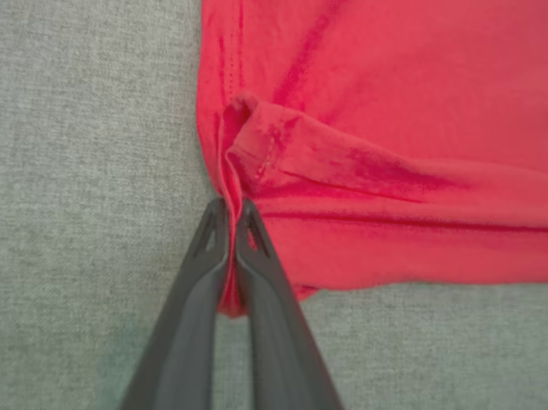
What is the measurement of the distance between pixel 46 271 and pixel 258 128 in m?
0.081

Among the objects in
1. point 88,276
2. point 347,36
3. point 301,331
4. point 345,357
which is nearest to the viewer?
point 301,331

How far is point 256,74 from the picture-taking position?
0.404ft

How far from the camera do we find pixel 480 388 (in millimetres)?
137

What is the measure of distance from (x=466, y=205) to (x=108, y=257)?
14.0 centimetres

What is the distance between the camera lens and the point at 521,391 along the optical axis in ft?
0.474

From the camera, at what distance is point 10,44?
9.4cm

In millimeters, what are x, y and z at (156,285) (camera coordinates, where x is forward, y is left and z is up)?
(99, 37, -26)

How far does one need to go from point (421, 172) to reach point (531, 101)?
0.087 m

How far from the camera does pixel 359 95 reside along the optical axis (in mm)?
141

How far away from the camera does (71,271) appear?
90 mm

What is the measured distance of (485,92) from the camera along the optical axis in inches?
6.54

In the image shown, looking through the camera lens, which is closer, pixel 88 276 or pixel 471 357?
pixel 88 276

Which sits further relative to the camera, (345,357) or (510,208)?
(510,208)

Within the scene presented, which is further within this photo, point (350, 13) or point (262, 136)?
point (350, 13)

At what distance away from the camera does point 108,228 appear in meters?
0.096

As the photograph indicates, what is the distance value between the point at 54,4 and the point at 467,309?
0.195 m

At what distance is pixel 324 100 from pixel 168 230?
81mm

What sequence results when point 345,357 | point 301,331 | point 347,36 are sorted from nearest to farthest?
point 301,331 → point 345,357 → point 347,36

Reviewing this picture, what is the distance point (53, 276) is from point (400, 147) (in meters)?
0.138

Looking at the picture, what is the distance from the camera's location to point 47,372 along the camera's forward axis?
0.278 feet

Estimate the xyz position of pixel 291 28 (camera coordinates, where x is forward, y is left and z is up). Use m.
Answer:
(0.133, -0.007, 0.073)

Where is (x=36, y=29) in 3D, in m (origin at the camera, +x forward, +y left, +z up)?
(0.098, 0.082, 0.062)
